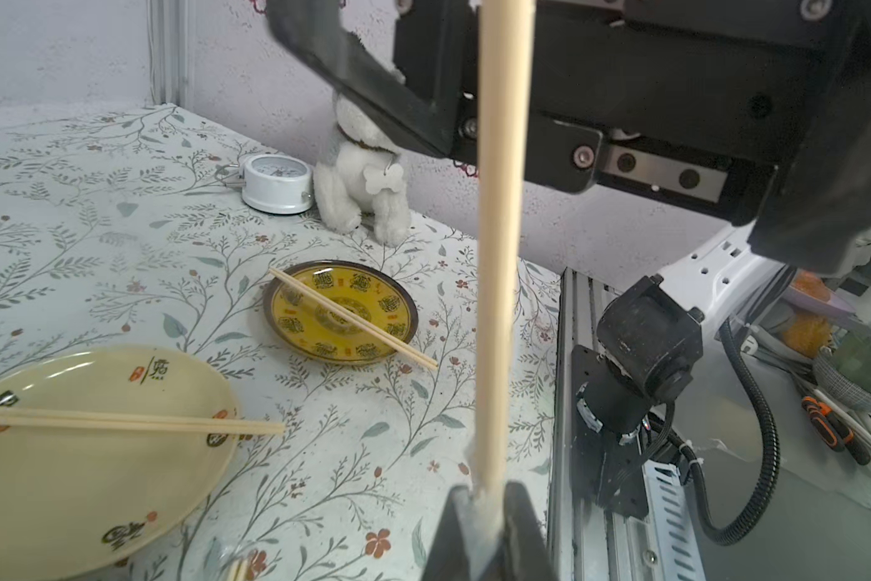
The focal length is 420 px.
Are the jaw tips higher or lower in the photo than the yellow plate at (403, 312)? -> lower
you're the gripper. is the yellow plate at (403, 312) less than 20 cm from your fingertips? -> no
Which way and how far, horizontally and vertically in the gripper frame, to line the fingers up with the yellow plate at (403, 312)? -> left: 10.7 cm and down: 16.9 cm
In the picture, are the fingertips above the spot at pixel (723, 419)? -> no
